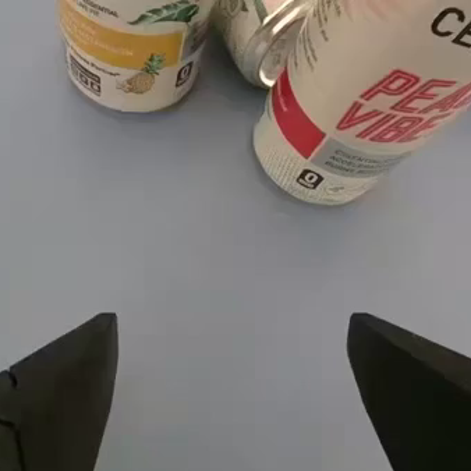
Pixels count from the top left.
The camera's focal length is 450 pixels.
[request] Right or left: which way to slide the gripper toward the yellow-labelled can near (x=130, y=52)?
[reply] left
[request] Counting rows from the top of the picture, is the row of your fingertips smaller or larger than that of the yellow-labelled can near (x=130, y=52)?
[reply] larger
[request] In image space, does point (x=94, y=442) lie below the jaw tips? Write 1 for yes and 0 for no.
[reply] 1
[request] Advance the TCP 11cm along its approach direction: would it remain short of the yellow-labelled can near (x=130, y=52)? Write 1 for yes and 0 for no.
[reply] 0
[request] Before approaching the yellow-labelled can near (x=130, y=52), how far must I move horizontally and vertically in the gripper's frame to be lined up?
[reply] 3.2cm to the left, 6.8cm up
